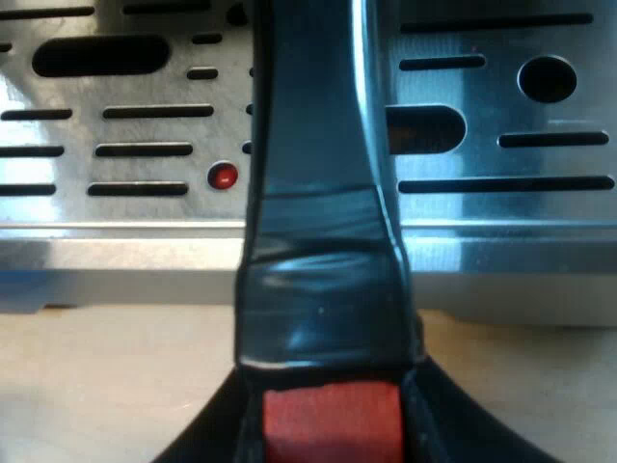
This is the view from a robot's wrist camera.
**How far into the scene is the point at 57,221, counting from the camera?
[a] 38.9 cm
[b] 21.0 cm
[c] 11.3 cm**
b

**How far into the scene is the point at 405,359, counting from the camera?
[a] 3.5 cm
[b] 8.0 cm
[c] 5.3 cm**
b

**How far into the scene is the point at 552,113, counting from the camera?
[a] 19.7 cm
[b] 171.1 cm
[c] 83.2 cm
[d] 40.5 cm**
a

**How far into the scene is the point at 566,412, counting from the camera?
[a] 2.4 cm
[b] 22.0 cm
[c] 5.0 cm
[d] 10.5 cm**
b

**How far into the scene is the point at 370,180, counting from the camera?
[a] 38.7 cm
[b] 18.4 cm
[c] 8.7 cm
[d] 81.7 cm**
c

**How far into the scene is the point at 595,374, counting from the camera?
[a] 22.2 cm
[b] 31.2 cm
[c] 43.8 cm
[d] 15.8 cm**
a

